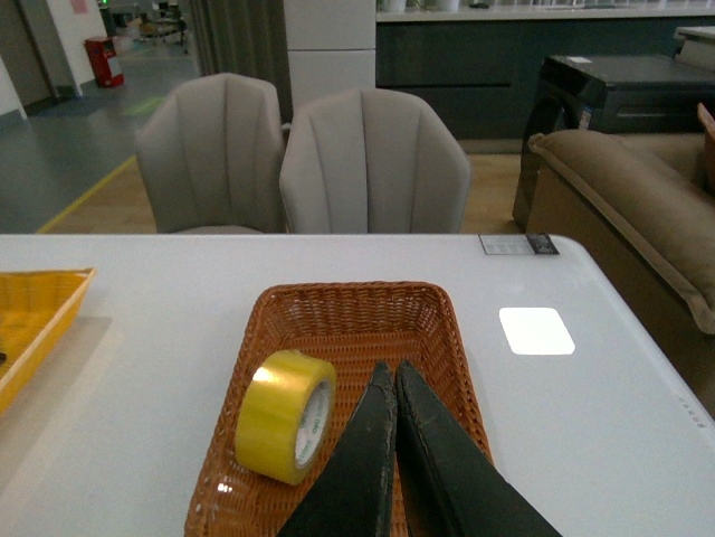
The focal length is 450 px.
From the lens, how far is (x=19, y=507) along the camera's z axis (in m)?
0.421

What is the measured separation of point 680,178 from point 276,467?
1305 mm

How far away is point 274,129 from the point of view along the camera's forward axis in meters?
1.223

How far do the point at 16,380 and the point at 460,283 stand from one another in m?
0.598

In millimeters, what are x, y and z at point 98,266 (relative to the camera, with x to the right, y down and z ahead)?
(-440, -12, 751)

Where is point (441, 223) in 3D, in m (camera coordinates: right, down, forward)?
(0.209, -0.126, 1.104)

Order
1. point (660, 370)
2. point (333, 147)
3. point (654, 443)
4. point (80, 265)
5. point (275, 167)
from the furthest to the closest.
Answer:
point (275, 167) > point (333, 147) > point (80, 265) > point (660, 370) > point (654, 443)

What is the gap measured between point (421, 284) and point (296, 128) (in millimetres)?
643

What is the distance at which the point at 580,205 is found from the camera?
1368mm

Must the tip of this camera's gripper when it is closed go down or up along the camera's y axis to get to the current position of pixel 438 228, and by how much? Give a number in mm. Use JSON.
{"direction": "up", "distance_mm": 135}

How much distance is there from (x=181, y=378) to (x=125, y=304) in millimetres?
195

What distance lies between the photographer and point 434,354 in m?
0.524

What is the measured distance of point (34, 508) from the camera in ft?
1.379

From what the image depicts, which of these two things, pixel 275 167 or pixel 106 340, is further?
pixel 275 167

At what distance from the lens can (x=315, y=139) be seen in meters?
1.067

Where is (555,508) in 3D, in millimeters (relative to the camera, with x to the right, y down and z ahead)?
(186, 220, 414)

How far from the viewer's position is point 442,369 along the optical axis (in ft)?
1.608

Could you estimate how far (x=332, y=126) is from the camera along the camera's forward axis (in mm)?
1068

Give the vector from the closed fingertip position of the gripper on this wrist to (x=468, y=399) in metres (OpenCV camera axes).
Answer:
(0.099, 0.099, 0.328)

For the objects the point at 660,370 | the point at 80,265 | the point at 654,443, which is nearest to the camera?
the point at 654,443

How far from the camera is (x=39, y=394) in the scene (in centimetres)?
52.9

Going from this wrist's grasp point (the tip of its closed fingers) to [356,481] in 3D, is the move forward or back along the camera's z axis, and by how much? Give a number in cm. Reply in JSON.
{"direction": "back", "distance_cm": 3.6}

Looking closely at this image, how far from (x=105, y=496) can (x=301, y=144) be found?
31.84 inches

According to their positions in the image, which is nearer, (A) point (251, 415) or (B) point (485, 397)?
(A) point (251, 415)

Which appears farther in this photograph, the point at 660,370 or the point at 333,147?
the point at 333,147

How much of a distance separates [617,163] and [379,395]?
1.389m

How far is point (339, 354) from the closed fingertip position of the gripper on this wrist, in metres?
0.457
